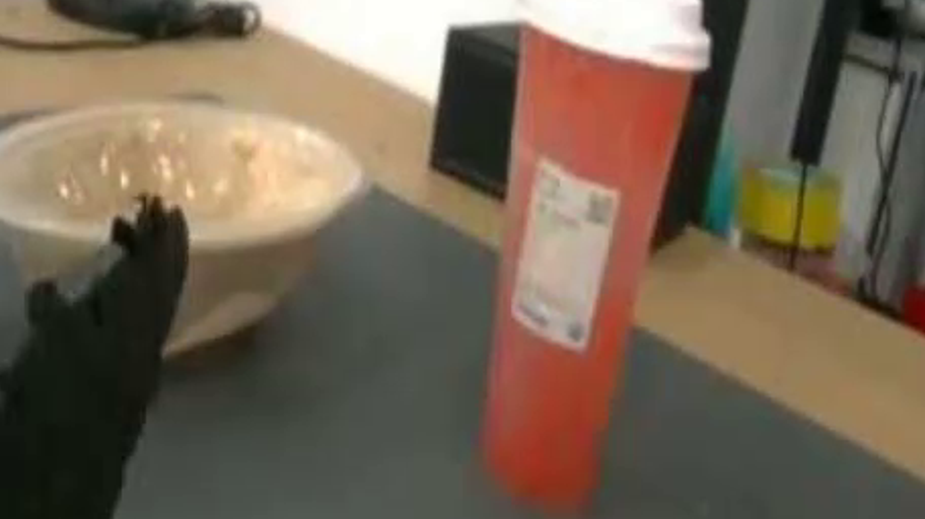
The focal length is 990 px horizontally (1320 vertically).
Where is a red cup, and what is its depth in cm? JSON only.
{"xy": [595, 126], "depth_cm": 41.3}
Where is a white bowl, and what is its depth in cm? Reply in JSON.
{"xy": [258, 181], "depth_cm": 58.8}
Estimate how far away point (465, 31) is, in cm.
81.5
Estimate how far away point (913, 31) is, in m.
2.111
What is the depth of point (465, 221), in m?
0.752
